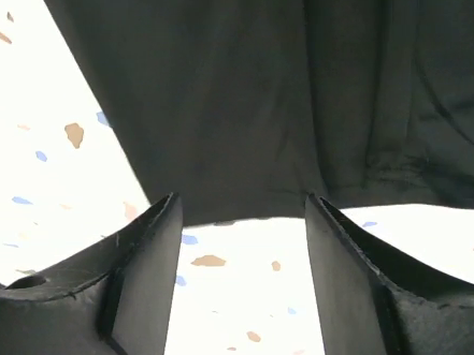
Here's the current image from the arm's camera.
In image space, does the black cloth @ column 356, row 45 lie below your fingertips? no
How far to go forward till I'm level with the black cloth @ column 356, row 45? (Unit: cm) ~6.4 cm
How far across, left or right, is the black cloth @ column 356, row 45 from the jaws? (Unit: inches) 1.8 in right
